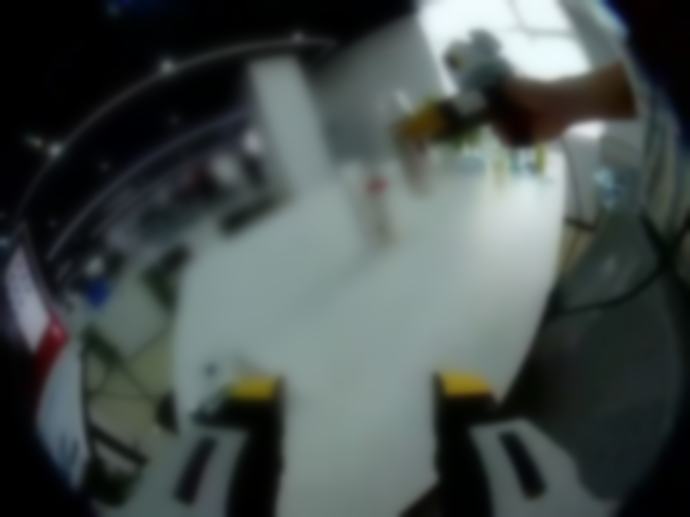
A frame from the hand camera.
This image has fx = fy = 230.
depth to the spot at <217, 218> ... 201.9 centimetres.
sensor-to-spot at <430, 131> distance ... 17.6 centimetres.
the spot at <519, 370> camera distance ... 18.1 centimetres.
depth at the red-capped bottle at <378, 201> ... 44.2 centimetres.
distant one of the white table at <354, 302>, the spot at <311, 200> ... The spot at <311, 200>.
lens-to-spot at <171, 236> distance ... 248.9 centimetres.
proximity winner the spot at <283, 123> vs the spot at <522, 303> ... The spot at <522, 303>.
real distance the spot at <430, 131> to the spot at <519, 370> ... 26.2 centimetres.
